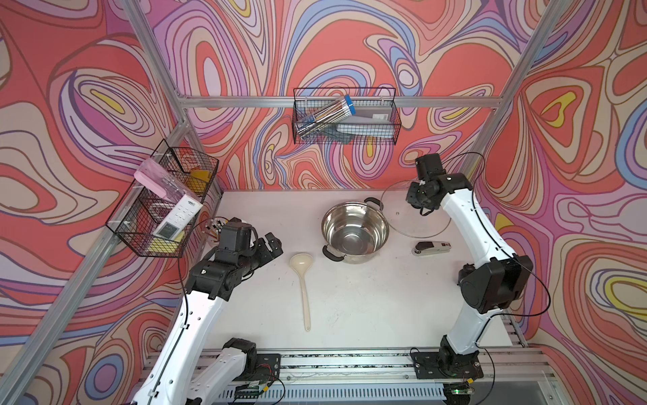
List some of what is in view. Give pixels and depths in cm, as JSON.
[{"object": "stainless steel pot", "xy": [354, 232], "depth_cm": 106.8}, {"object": "black white stapler", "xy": [421, 248], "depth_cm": 96.9}, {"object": "pink box in basket", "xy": [157, 178], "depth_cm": 72.1}, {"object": "tube of pencils blue cap", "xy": [317, 123], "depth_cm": 81.1}, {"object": "white calculator device", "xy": [177, 221], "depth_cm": 70.1}, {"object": "yellow sticky notes pad", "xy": [156, 245], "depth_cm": 73.7}]
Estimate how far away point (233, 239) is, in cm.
51.4
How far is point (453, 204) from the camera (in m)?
0.563
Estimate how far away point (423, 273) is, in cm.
94.6
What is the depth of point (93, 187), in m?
0.589
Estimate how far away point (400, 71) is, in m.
0.863
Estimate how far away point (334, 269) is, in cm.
95.3
